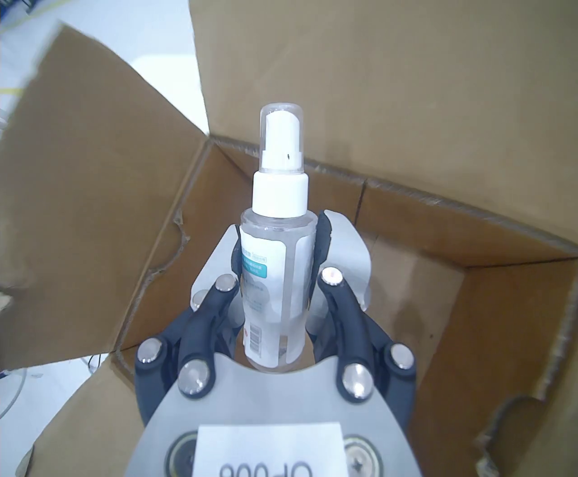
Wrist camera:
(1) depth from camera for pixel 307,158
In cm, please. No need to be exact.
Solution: It's roughly 17 centimetres from the lens.
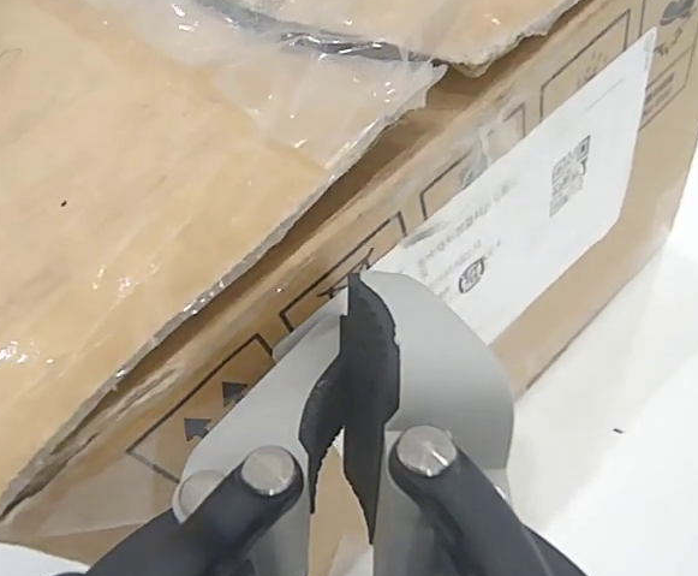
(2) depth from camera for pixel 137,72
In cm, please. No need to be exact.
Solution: It's roughly 14 centimetres from the lens.
